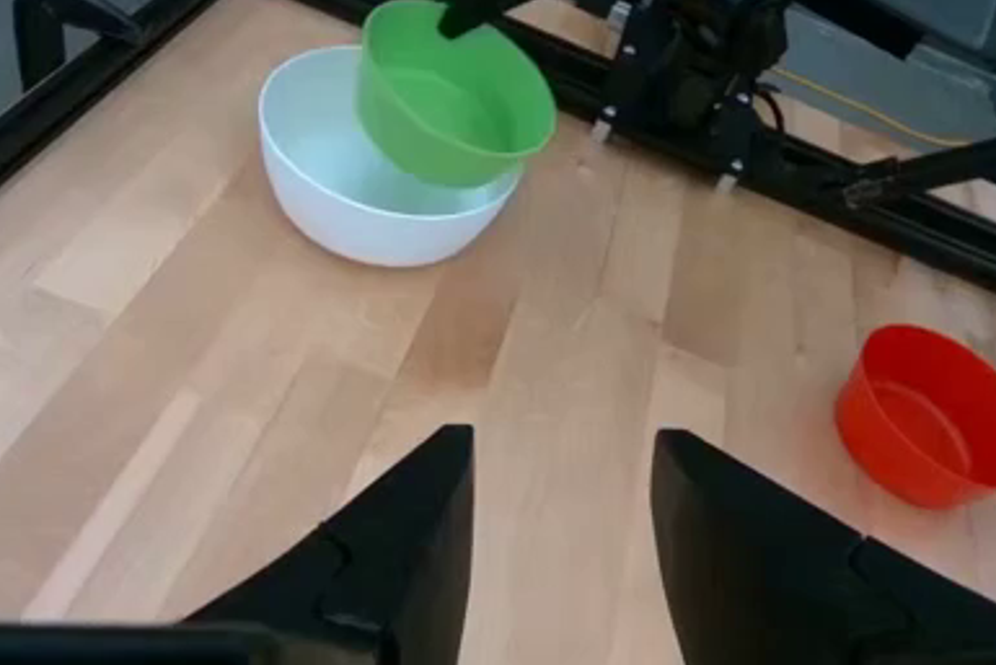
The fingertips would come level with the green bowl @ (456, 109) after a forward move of 415 millimeters.
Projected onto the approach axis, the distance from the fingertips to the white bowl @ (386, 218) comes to 345 millimeters.
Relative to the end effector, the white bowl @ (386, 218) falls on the left.
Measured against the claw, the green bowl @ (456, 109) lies left.
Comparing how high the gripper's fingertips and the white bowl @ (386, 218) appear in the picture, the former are lower.
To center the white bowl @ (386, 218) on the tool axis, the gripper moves 63 millimeters left and 49 millimeters down.
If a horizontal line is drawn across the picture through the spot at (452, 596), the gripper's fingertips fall above it.
